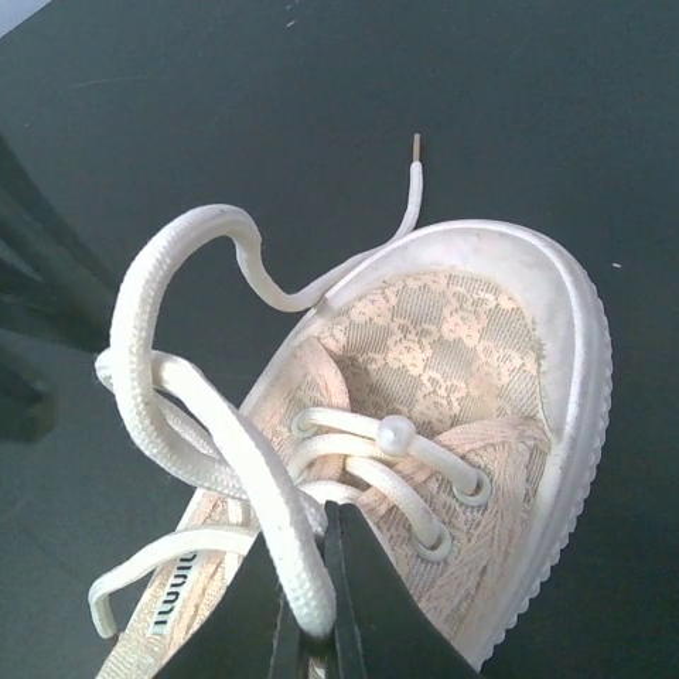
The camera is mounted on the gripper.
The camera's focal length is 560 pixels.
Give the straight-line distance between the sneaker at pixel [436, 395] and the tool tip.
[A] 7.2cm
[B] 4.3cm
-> [A]
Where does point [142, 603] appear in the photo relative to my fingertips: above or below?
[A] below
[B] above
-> [A]
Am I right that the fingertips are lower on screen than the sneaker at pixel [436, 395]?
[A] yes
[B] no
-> [A]
